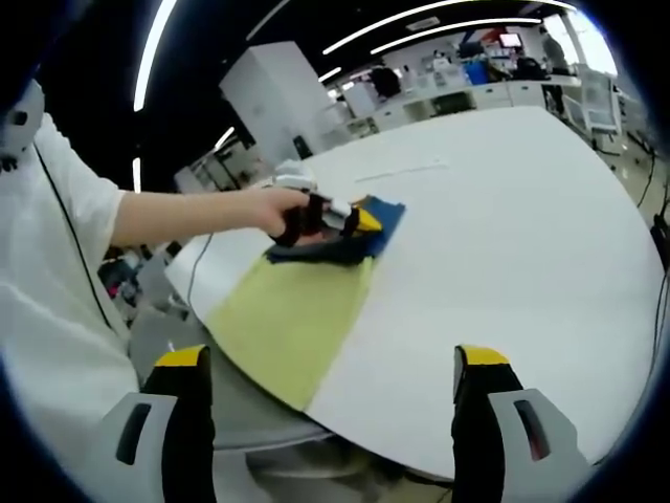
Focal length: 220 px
Need the camera-distance difference: the garment at (298,309) minus the spot at (148,221). Answer in a sentence.
Subtracting the depth of the spot at (148,221) from that of the garment at (298,309) gives 138 mm.

What distance separates the spot at (305,199) from the camera? Answer in a sentence.
The photo places the spot at (305,199) at a depth of 324 mm.

Estimate the distance between the camera and the spot at (286,205). Answer in a sentence.
Relative to the camera, the spot at (286,205) sits at a depth of 313 mm.

